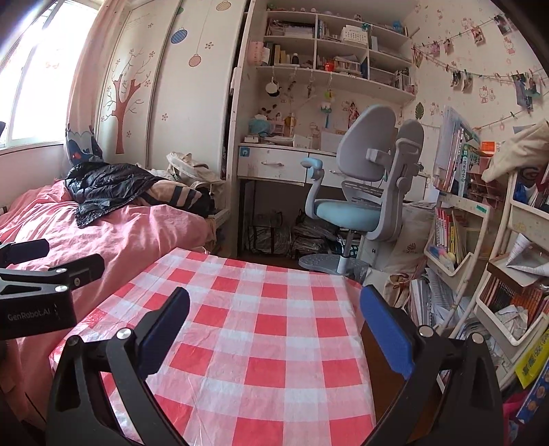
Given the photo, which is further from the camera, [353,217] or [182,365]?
[353,217]

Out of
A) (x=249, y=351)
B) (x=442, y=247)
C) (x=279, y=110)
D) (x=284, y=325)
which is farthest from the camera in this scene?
(x=279, y=110)

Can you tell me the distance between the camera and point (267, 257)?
155.8 centimetres

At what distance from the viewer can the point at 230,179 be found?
117.2 cm

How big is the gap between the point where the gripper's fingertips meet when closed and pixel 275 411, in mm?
199

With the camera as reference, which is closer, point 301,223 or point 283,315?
point 283,315

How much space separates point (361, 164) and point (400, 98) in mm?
1247

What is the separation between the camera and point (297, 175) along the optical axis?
1201 millimetres

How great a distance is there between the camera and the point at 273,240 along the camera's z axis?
1.55 metres

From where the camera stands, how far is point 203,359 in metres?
0.26

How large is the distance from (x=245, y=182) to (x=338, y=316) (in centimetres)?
117.1

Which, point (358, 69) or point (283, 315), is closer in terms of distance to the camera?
point (283, 315)

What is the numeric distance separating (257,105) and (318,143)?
1.873 ft

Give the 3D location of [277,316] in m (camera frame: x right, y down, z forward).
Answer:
(0.007, 0.164, 0.383)

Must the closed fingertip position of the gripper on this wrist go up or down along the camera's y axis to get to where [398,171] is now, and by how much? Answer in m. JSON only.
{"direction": "up", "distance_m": 0.238}

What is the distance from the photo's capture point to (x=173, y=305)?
9.0 centimetres

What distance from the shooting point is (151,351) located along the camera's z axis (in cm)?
6.5

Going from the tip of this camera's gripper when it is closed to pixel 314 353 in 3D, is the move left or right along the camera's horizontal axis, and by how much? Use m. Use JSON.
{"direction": "right", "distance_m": 0.064}

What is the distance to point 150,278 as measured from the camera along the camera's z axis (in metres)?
0.43

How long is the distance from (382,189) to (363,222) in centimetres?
16.6

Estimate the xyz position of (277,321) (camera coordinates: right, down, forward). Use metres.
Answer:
(0.006, 0.169, 0.369)

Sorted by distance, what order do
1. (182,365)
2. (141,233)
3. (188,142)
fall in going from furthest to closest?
(188,142)
(141,233)
(182,365)

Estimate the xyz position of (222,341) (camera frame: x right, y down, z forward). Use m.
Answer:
(-0.085, 0.182, 0.304)

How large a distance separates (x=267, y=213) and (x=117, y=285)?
1.47m

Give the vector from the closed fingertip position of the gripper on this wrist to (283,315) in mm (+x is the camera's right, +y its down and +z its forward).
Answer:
(17, 127, 257)

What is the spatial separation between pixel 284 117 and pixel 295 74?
38.6 centimetres

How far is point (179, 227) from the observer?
2.207ft
